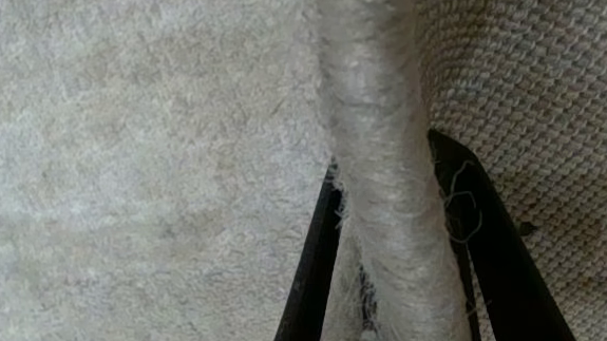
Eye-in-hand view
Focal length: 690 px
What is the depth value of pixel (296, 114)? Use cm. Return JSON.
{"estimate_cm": 27.9}

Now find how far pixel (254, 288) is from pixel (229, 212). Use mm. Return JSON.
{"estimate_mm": 50}

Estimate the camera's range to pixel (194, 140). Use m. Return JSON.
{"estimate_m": 0.299}

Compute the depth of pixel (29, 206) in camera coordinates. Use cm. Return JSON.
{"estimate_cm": 34.7}

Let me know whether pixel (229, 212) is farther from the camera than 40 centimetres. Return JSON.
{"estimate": false}

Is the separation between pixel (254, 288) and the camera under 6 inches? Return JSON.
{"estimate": false}

